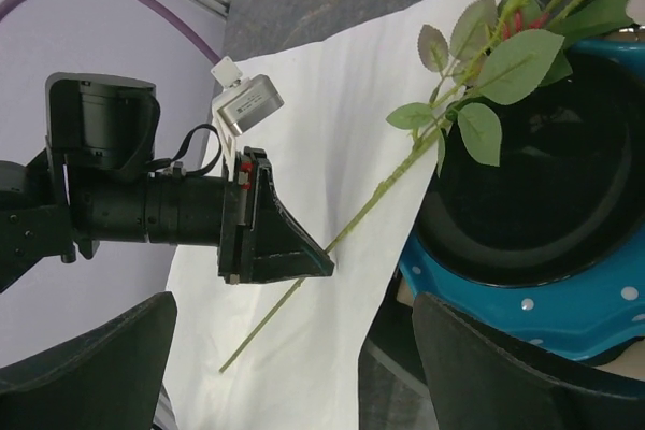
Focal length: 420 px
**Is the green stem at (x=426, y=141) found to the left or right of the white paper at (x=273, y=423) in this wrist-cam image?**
Right.

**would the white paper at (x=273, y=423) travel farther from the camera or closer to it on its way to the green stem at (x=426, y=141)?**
Closer.

